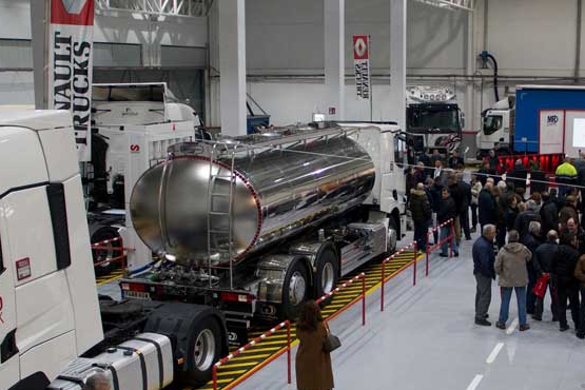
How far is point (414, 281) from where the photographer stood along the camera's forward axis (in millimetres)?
17138

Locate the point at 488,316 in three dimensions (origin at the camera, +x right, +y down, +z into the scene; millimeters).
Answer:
(3146, 1950, 14672)

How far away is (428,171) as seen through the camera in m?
27.8

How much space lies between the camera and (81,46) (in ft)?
42.1

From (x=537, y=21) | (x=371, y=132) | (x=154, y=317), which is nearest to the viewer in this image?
(x=154, y=317)

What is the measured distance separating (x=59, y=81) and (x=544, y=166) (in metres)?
20.7

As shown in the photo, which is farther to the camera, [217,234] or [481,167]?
[481,167]

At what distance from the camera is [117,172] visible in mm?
20556

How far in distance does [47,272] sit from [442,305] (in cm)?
861

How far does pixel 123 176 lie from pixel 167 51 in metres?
24.6

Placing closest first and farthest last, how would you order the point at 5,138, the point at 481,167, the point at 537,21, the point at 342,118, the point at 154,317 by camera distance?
the point at 5,138 → the point at 154,317 → the point at 342,118 → the point at 481,167 → the point at 537,21

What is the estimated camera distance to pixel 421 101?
38.6m

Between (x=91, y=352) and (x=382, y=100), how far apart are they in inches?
1381

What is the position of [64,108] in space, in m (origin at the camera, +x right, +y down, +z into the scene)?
(-3.06, -1.16, 12.83)

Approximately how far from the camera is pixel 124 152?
2024cm

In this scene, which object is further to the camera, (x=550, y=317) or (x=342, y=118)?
(x=342, y=118)

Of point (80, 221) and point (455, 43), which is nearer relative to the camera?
point (80, 221)

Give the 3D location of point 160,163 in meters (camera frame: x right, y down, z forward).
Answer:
(-1.85, -0.43, 13.30)

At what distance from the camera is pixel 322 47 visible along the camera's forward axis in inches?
1757

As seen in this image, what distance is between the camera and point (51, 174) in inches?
341

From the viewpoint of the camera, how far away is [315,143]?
1654 cm

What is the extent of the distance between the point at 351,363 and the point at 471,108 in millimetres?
31191

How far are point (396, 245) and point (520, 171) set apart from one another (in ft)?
19.4
